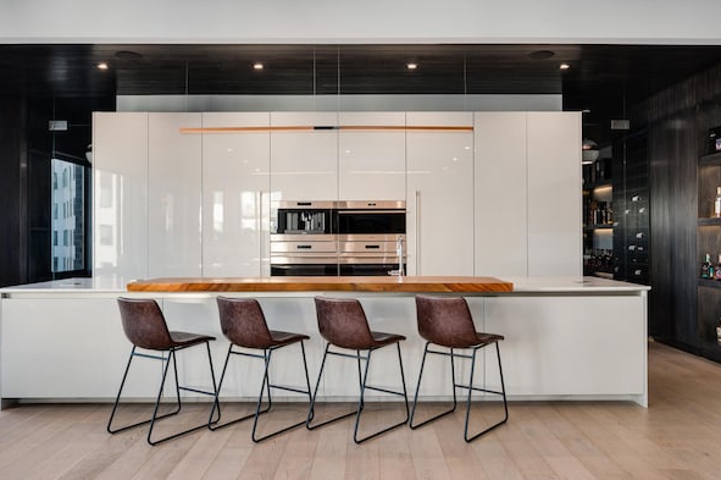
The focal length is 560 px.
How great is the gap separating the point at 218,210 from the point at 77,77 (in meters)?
1.84

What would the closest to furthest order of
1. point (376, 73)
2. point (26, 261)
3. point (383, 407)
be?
1. point (383, 407)
2. point (376, 73)
3. point (26, 261)

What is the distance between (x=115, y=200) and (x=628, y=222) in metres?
5.52

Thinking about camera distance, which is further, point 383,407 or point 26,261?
point 26,261

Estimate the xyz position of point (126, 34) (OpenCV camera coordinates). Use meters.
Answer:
(-1.73, -1.51, 4.13)

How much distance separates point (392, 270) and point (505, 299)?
71.0 inches

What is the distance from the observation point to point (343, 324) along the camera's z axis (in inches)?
131

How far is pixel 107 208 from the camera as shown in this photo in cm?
558

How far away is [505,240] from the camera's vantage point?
18.2 ft

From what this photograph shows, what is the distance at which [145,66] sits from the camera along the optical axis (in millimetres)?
5091

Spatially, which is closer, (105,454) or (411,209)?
(105,454)

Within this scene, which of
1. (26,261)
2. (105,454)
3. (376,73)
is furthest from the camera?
(26,261)

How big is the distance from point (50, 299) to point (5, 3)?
2207mm

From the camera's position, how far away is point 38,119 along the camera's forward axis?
623cm

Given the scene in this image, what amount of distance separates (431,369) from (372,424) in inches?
24.3

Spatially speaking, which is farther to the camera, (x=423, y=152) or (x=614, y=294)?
(x=423, y=152)

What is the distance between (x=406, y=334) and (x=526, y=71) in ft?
9.53

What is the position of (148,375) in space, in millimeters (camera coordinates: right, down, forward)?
(-1493, 953, 3931)

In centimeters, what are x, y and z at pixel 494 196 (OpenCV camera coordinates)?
(134, -44, 555)

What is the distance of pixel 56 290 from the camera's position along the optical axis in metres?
3.88

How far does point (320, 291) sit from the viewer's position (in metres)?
3.63

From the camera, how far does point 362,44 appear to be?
4462mm

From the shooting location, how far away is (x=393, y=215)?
5.58m
